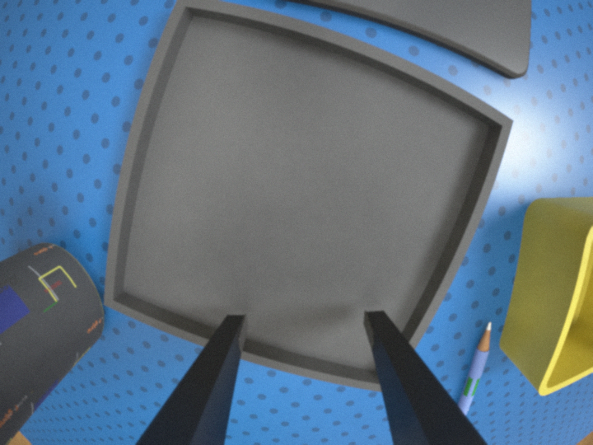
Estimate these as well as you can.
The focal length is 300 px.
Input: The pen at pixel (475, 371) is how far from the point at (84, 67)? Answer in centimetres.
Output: About 26.1 centimetres apart.
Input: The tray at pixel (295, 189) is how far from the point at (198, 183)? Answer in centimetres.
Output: About 3.9 centimetres apart.
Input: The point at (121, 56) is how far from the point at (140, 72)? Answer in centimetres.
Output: About 1.5 centimetres apart.
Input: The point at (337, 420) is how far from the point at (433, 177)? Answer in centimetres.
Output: About 14.6 centimetres apart.
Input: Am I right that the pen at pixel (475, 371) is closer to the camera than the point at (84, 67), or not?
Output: No
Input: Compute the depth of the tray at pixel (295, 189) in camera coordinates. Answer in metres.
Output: Somewhere near 0.120 metres.
